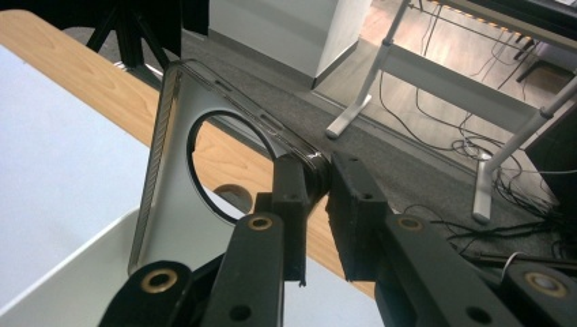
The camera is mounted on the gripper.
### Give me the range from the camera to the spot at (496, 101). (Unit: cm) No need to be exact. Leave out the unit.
134

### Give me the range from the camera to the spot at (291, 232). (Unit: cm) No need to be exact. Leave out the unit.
8

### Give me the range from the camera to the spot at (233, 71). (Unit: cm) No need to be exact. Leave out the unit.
169

